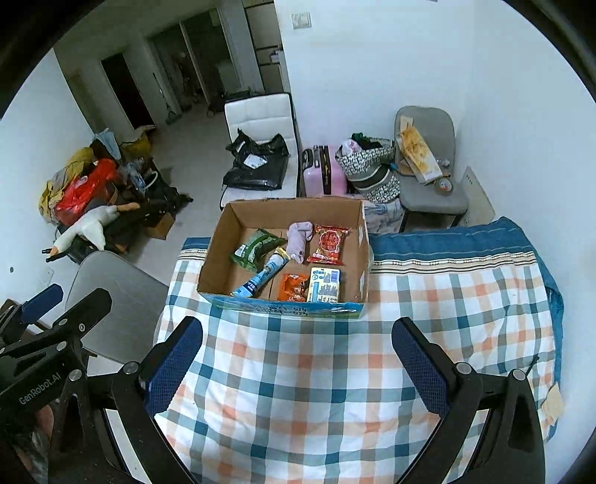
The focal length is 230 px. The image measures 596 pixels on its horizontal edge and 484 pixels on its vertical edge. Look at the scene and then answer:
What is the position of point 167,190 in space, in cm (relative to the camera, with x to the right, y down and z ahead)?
(-106.5, -51.9, 166.1)

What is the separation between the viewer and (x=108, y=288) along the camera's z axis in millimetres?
610

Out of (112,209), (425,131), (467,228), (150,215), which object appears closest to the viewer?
(467,228)

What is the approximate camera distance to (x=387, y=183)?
1.039 metres

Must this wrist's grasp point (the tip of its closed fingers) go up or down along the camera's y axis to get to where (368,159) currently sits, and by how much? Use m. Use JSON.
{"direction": "up", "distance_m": 0.470}

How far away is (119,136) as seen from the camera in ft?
7.626

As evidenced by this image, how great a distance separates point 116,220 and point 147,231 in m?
0.402

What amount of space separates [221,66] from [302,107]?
327.0cm

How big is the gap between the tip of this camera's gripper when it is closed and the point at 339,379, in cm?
33.8

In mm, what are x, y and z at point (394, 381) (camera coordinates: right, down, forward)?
(191, 249, 362)

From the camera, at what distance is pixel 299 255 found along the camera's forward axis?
1.684ft

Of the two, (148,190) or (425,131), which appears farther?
(148,190)

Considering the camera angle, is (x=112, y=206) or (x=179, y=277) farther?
(x=112, y=206)

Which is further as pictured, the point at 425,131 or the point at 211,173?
the point at 211,173

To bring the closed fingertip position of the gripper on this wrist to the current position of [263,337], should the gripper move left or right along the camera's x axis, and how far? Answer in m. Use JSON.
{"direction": "left", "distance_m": 0.068}

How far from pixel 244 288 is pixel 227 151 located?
2.194 m

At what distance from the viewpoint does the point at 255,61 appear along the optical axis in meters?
2.613

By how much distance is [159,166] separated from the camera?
236.9cm

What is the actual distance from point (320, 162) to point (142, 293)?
1026 mm

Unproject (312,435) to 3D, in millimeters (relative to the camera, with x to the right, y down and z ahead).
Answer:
(32, 337, 324)

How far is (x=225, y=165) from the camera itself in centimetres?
208.7

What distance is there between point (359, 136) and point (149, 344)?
142.6cm

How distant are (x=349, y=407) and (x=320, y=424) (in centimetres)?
6.3

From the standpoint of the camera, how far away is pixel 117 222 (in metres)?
1.247

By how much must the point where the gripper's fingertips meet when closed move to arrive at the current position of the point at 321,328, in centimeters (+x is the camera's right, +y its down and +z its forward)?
(5.2, 11.9, 32.1)

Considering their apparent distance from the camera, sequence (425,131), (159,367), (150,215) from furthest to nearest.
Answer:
(150,215)
(425,131)
(159,367)

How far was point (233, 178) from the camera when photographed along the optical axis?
114.7 cm
